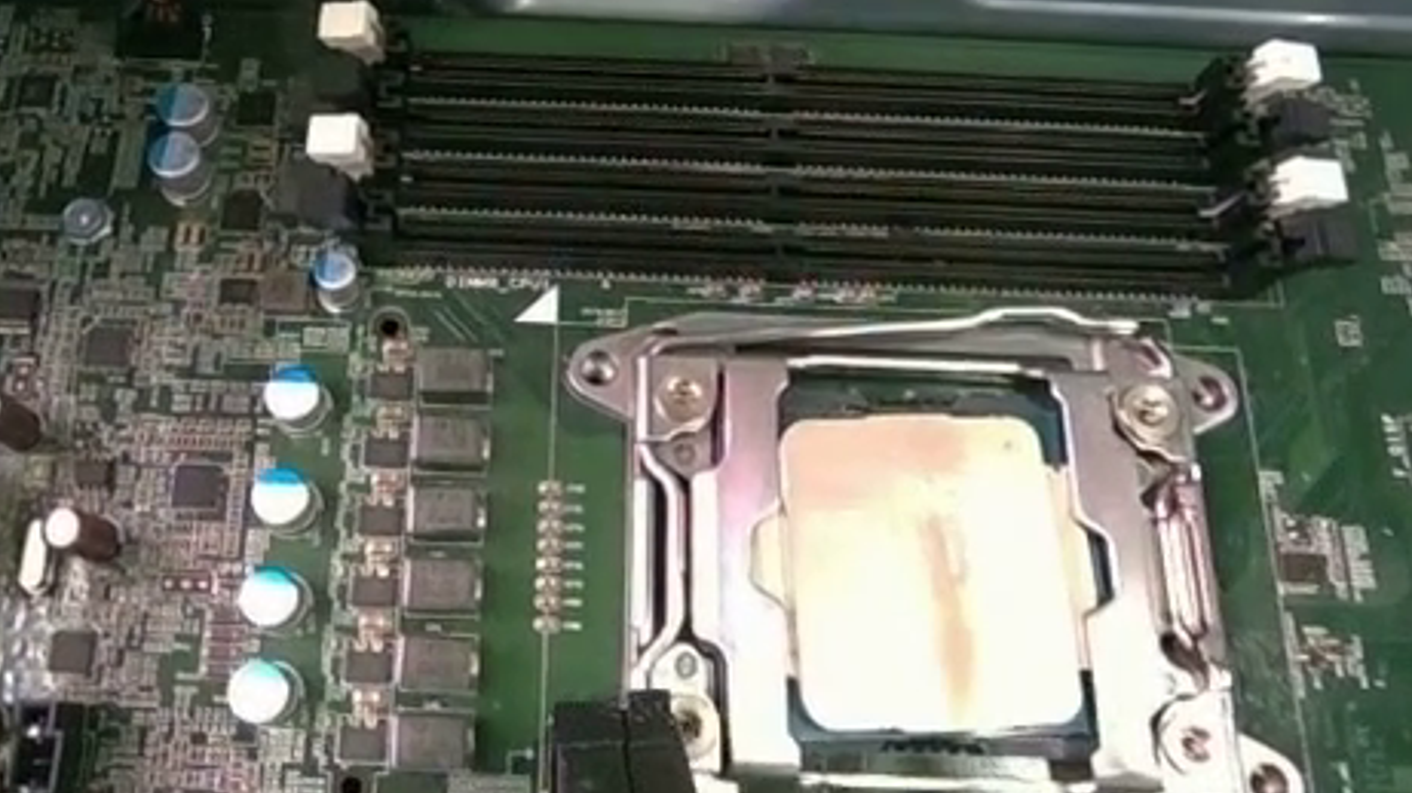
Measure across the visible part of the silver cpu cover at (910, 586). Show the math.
True size ≈ 8.2 cm
Opposite edges: (633, 592), (1215, 580)
Apparent size = √((1215 - 633)² + (592 - 580)²) = 582 px
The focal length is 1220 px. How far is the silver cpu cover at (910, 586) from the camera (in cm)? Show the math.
Distance = focal length · true size / apparent size = 1220 · 8.2 / 582 = 17.2 cm
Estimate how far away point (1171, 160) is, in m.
0.20
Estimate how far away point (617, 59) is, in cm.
20.2
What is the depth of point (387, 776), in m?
0.17
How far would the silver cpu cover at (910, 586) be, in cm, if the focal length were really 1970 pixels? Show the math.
Distance = focal length · true size / apparent size = 1970 · 8.2 / 582 = 27.8 cm
